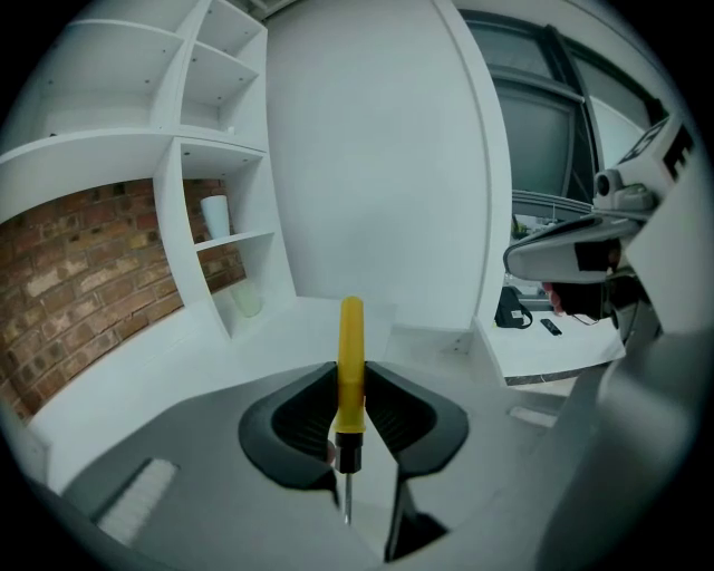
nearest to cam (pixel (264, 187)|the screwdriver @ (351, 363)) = the screwdriver @ (351, 363)
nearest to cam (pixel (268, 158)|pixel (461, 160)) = pixel (268, 158)
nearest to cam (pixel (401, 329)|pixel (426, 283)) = pixel (401, 329)
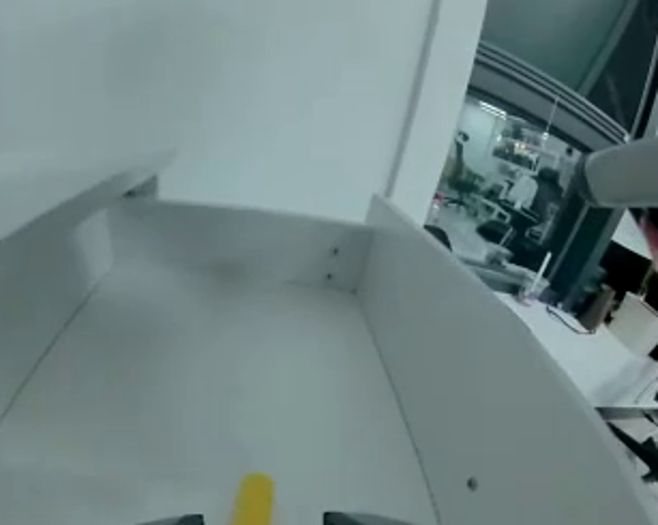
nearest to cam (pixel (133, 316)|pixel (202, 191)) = pixel (133, 316)
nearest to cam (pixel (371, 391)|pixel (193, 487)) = pixel (193, 487)
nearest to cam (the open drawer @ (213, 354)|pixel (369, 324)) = the open drawer @ (213, 354)
